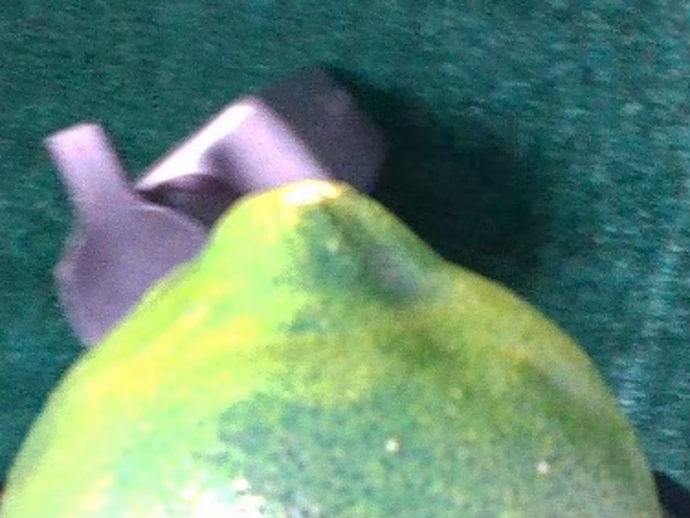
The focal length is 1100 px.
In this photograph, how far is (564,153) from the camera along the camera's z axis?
0.317 meters

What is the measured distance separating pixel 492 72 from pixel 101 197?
0.152 m

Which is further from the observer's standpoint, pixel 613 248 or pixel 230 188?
pixel 613 248

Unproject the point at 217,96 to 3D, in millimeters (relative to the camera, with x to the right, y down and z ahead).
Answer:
(-37, -47, 321)

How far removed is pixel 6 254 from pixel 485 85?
0.507 ft

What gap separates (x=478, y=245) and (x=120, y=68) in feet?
0.383

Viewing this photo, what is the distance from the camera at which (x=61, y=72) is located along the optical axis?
32.4 cm

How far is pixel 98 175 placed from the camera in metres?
0.193

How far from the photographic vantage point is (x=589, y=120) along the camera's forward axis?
31.4cm

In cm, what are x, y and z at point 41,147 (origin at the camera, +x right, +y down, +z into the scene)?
(-9.2, -3.4, 33.1)

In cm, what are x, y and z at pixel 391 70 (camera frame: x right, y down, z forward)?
(1.3, -5.3, 31.5)

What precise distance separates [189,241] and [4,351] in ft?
0.581

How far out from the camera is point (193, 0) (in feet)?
1.035

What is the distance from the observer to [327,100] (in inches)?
11.20

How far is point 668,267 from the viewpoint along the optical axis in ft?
1.056

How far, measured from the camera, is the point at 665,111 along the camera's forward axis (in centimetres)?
31.2

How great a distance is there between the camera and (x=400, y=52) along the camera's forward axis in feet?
1.030

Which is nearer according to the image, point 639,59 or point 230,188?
point 230,188

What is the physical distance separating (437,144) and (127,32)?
0.095 meters
